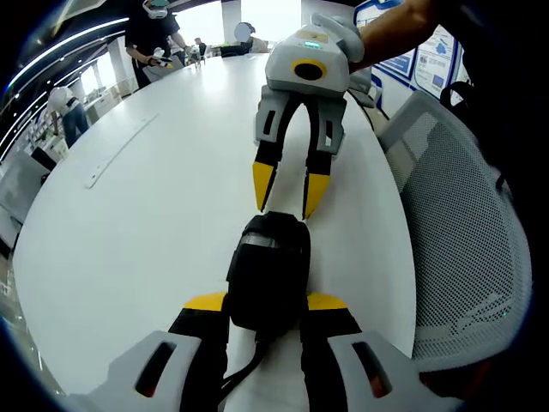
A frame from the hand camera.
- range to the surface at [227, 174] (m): 0.250
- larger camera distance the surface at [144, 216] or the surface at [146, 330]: surface at [144, 216]
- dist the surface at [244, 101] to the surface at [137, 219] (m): 0.383
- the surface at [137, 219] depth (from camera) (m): 0.204
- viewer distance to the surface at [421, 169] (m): 0.246
